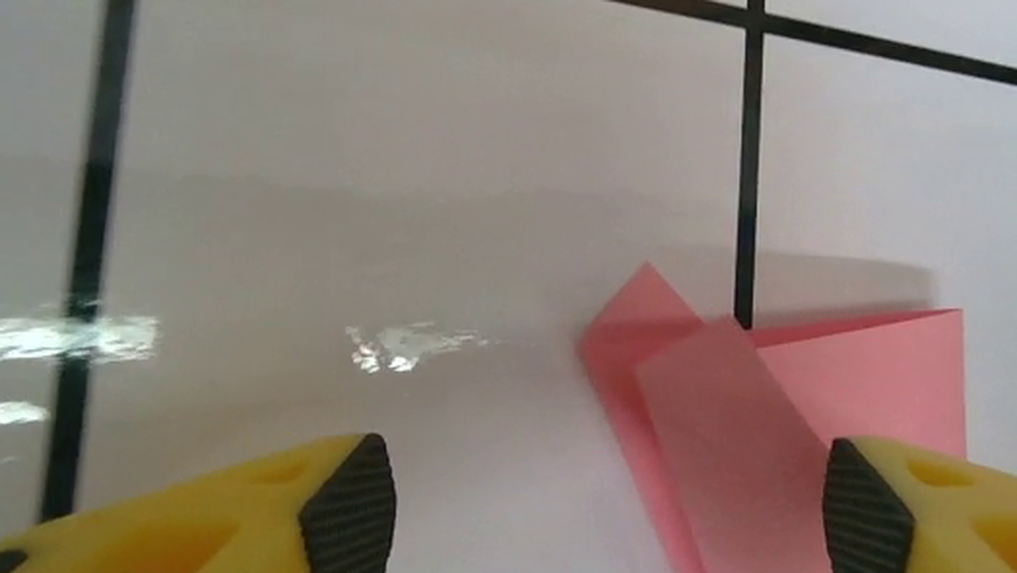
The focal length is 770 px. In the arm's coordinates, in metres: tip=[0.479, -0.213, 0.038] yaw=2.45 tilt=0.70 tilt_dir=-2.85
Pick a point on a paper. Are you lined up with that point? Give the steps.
Paper: pixel (728, 414)
Spot straight below the gripper: (531, 427)
Gap right in the picture ≈ 0.029 m
Gap up in the picture ≈ 0.002 m
Picture right, in the arm's axes = (cos(yaw), sin(yaw)) = (cos(2.45), sin(2.45)) = (-0.770, 0.638)
Picture up, in the arm's axes = (-sin(yaw), cos(yaw)) = (-0.638, -0.770)
Move = gap right * picture right + gap up * picture up = 0.029 * (-0.770, 0.638) + 0.002 * (-0.638, -0.770) = (-0.024, 0.017) m
New position = tip + move = (0.479, -0.213) + (-0.024, 0.017) = (0.455, -0.196) m
Length of the move = sqrt((-0.024)^2 + 0.017^2) = 0.029 m
Lined up (within 0.02 m)? 0.029 >= 0.02, so no
